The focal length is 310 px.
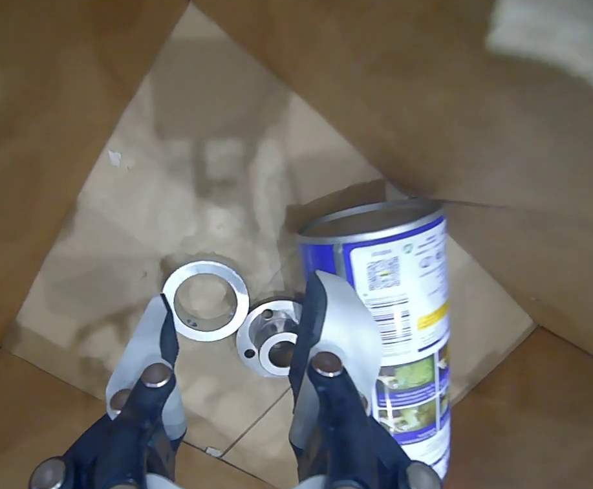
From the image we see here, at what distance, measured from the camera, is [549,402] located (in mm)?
196

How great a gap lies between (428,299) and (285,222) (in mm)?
85

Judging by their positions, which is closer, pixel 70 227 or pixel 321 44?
pixel 321 44

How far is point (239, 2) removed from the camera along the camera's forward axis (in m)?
0.118

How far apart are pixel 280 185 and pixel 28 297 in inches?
6.62

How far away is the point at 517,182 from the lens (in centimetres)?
10.2

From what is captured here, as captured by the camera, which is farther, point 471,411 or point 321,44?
point 471,411

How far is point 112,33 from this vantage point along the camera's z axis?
0.105 metres

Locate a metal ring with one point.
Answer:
(204, 301)

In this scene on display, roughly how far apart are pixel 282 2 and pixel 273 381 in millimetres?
201

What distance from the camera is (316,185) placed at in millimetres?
185

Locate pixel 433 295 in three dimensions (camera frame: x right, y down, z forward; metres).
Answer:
(0.059, 0.024, 0.144)

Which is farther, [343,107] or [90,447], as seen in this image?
[343,107]

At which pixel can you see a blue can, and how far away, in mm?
(401,328), 142 mm

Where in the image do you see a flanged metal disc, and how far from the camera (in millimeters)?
(264,344), 181 millimeters

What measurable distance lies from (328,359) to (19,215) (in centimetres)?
13.0

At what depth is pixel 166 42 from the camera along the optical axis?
15.5cm

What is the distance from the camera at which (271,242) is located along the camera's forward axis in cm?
18.8

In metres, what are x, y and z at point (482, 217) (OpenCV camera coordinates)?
(0.077, -0.010, 0.143)

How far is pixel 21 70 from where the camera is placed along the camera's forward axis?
0.242ft
